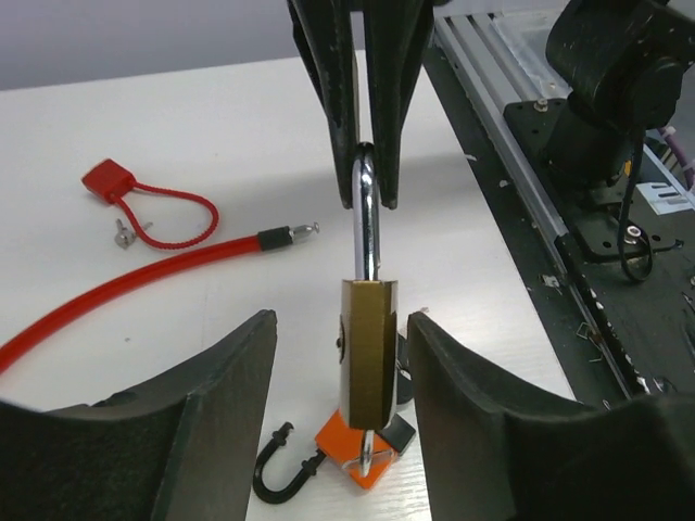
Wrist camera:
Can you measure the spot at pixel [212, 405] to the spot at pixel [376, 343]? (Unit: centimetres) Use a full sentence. The Euclidean distance from the spot at pixel [212, 405] to the spot at pixel [376, 343] measures 4.7 cm.
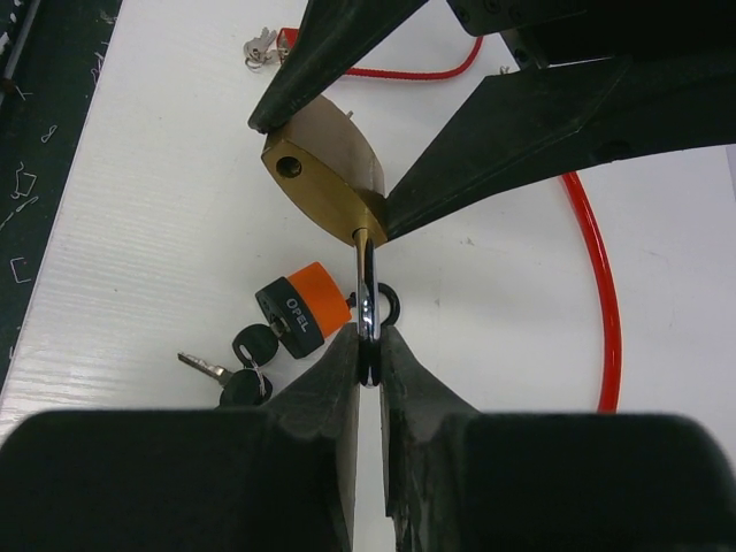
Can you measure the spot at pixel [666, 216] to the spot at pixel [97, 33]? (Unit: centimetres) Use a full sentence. The Euclidean distance from the spot at pixel [666, 216] to the spot at pixel [97, 33] measures 54.7 cm.
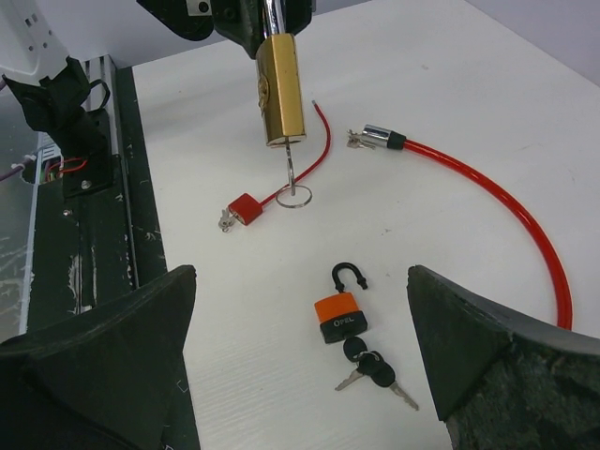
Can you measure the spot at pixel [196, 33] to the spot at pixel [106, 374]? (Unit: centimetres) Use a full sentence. The Euclidean distance from the spot at pixel [196, 33] to the spot at pixel [106, 374] measures 31.7 cm.
